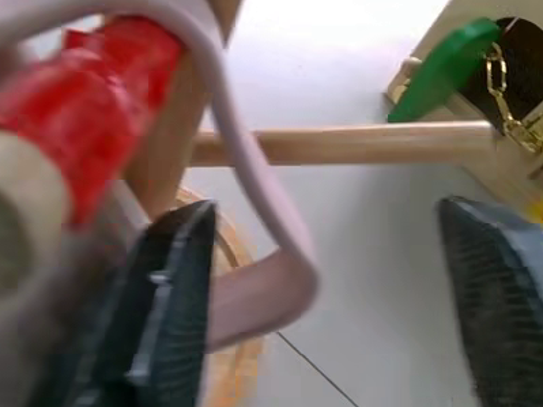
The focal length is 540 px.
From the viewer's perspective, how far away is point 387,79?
0.364 m

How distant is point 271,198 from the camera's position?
0.086m

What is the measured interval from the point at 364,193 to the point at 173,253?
233 mm

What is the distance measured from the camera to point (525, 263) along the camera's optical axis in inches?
2.79

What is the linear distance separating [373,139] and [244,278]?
0.124ft

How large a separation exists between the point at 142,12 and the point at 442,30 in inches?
10.15

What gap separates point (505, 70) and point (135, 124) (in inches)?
10.68

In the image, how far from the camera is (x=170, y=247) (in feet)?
0.276

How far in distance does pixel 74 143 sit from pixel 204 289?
52 mm

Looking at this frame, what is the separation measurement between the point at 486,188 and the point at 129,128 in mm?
308

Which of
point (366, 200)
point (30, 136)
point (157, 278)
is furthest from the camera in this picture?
point (366, 200)

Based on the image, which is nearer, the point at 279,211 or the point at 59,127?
the point at 59,127

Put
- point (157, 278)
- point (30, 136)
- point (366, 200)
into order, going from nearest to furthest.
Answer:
point (30, 136)
point (157, 278)
point (366, 200)

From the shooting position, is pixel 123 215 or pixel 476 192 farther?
pixel 476 192

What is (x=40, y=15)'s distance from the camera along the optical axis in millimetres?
71

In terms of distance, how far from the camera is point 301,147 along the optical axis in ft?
0.367

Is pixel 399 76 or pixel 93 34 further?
pixel 399 76

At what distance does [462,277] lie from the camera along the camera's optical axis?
0.319 feet

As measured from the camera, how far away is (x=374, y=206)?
303mm

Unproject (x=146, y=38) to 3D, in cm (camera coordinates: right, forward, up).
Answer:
(-1.7, 7.1, 2.2)

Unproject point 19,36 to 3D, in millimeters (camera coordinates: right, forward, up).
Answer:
(-35, 73, 23)

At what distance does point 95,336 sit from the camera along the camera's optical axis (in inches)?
2.61

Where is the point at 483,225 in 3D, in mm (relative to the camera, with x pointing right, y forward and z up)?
(34, 86, -3)
